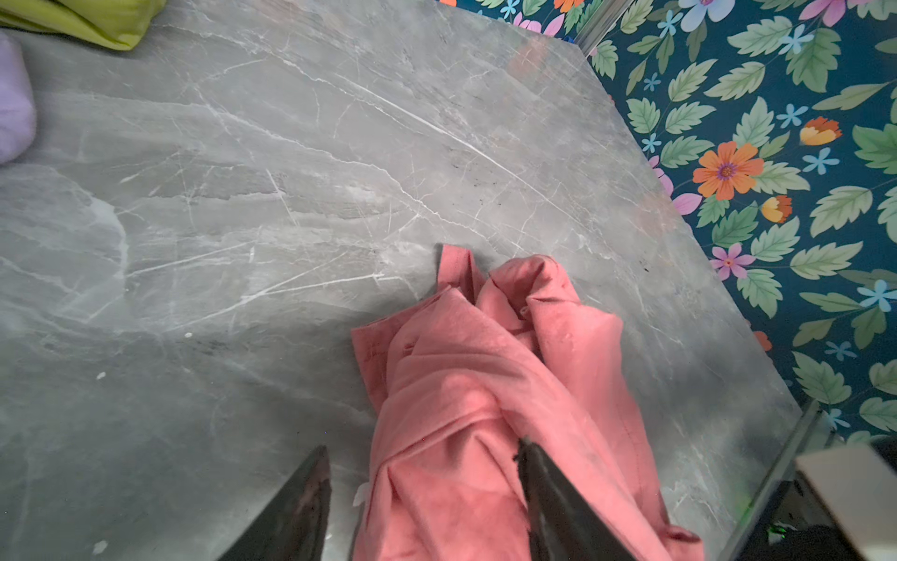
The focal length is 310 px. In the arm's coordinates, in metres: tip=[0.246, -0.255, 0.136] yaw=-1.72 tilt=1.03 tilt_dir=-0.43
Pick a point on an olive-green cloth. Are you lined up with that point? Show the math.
Olive-green cloth: at (110, 24)
Spot straight below the gripper: (380, 467)
Offset right in the picture ≈ -0.182 m
Offset up in the picture ≈ 0.227 m
Picture right, in the arm's axes = (cos(yaw), sin(yaw)) = (cos(-1.72), sin(-1.72)) = (-0.149, -0.989)
Picture up, in the arm's axes = (-sin(yaw), cos(yaw)) = (0.989, -0.149)
Move = offset right × picture right + offset up × picture up = -0.182 × (-0.149, -0.989) + 0.227 × (0.989, -0.149) = (0.252, 0.146) m
Goal = tip + move = (0.246, -0.255) + (0.252, 0.146) = (0.498, -0.109) m
Length of the move = √(0.252² + 0.146²) = 0.291 m
Lined up (within 0.02 m)? 0.291 ≥ 0.02, so no
